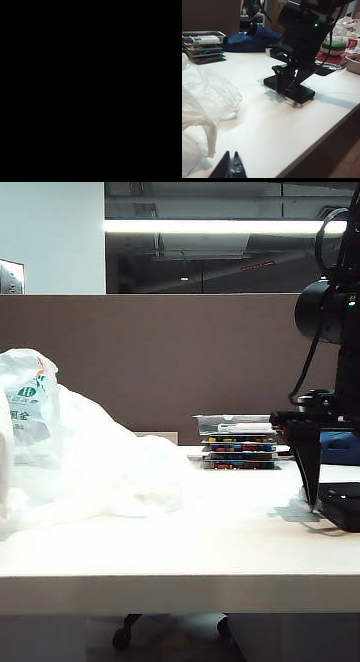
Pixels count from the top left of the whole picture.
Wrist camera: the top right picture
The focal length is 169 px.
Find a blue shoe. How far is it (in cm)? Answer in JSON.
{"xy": [252, 39], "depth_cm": 78.6}
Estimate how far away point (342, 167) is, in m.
1.003
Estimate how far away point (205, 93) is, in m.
0.369
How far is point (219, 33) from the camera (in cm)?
71.7
